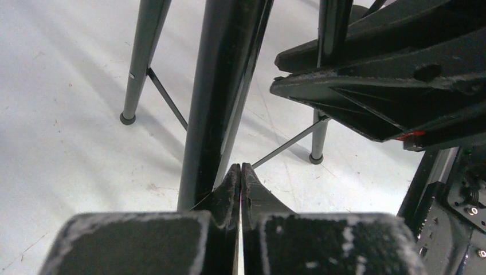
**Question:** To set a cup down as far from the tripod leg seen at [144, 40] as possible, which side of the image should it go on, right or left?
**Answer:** right

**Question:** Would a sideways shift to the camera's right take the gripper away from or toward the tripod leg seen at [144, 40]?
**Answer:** away from

